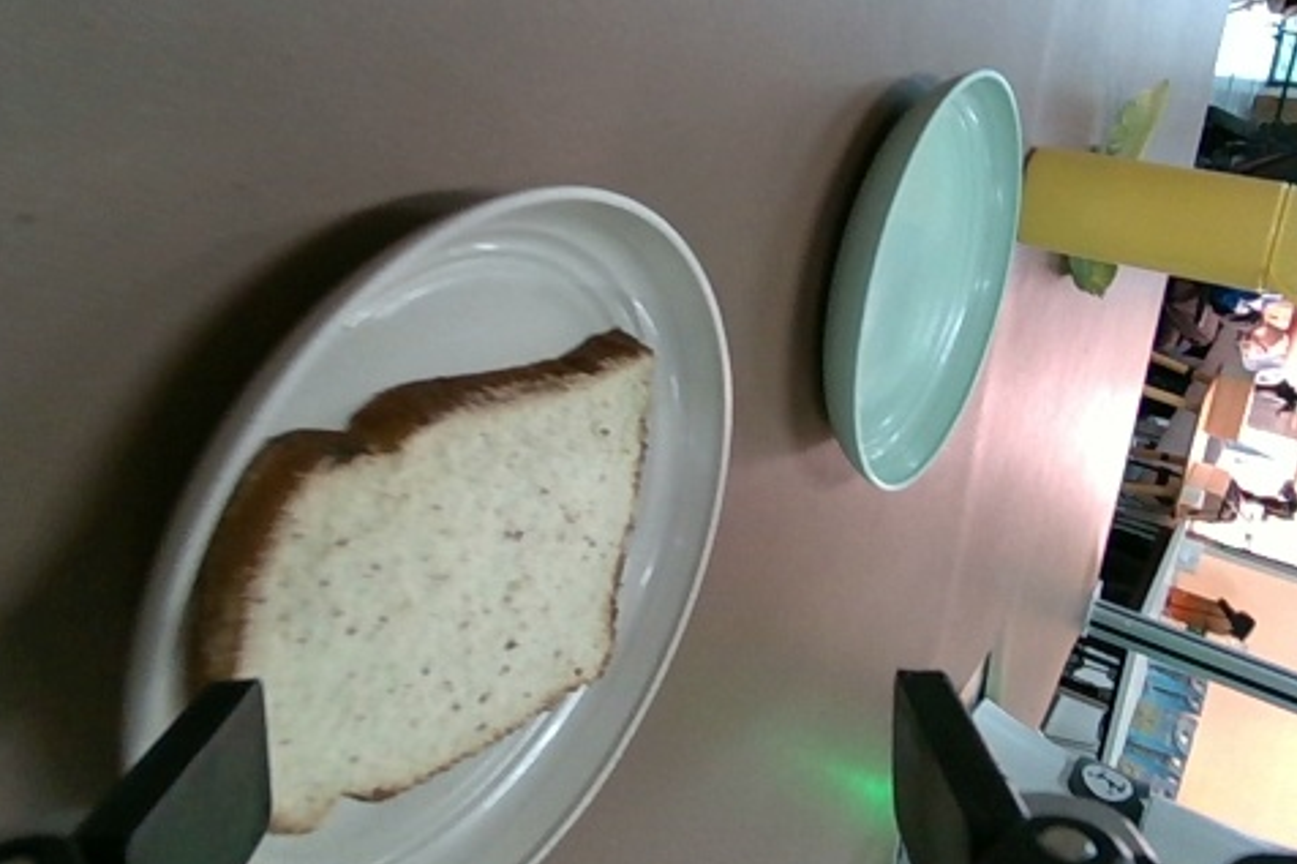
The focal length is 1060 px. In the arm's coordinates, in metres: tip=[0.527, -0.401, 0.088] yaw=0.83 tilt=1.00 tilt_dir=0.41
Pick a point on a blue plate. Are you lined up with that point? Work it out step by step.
Blue plate: at (927, 243)
Where the gripper would land if it went straight down: (263, 518)
Offset right in the picture ≈ 0.381 m
Offset up in the picture ≈ -0.076 m (as if seen from straight overhead; perspective puts the point's pixel above the landing spot)
Picture right, in the arm's axes = (cos(yaw), sin(yaw)) = (cos(0.83), sin(0.83)) = (0.675, 0.738)
Picture up, in the arm's axes = (-sin(yaw), cos(yaw)) = (-0.738, 0.675)
Move = offset right × picture right + offset up × picture up = 0.381 × (0.675, 0.738) + (-0.076) × (-0.738, 0.675) = (0.313, 0.230) m
New position = tip + move = (0.527, -0.401) + (0.313, 0.230) = (0.840, -0.171) m
Length of the move = √(0.313² + 0.230²) = 0.388 m
Lined up (within 0.02 m)? 0.388 ≥ 0.02, so no
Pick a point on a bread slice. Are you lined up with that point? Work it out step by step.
Bread slice: at (412, 571)
Where the gripper would land if it went straight down: (263, 518)
Offset right in the picture ≈ 0.032 m
Offset up in the picture ≈ -0.033 m
Picture right, in the arm's axes = (cos(yaw), sin(yaw)) = (cos(0.83), sin(0.83)) = (0.675, 0.738)
Picture up, in the arm's axes = (-sin(yaw), cos(yaw)) = (-0.738, 0.675)
Move = offset right × picture right + offset up × picture up = 0.032 × (0.675, 0.738) + (-0.033) × (-0.738, 0.675) = (0.046, 0.001) m
New position = tip + move = (0.527, -0.401) + (0.046, 0.001) = (0.573, -0.400) m
Length of the move = √(0.046² + 0.001²) = 0.046 m
Lined up (within 0.02 m)? 0.046 ≥ 0.02, so no
